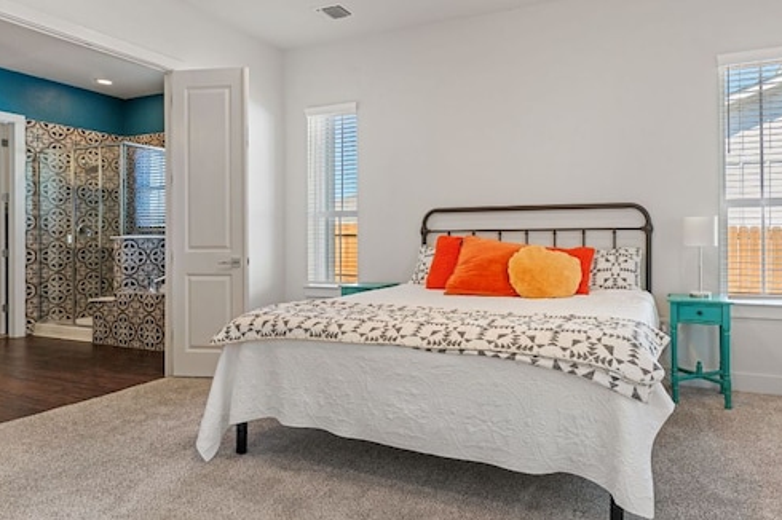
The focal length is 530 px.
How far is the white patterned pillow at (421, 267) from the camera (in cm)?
419.3
